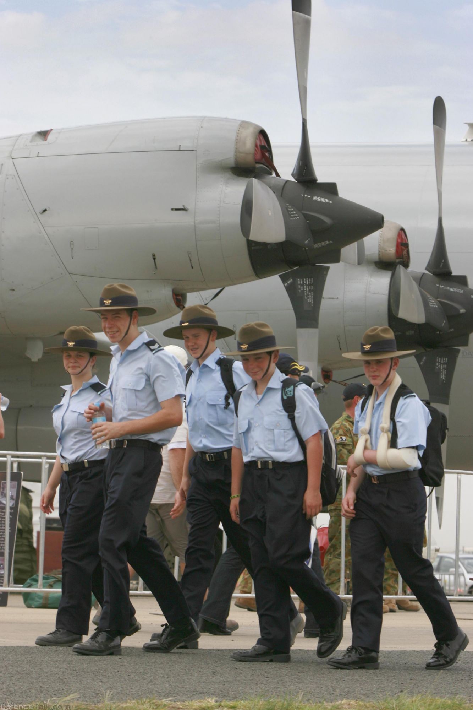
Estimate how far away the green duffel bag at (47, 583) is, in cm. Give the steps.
Endpoints: (22, 586), (61, 586)
Actual size ≈ 29.3 cm
Size in the image = 61 - 22 = 39 px
Focal length ≈ 1870 px
Distance from the camera = focal length * actual size / size in the image = 1870 * 29.3 / 39 = 1404.9 cm
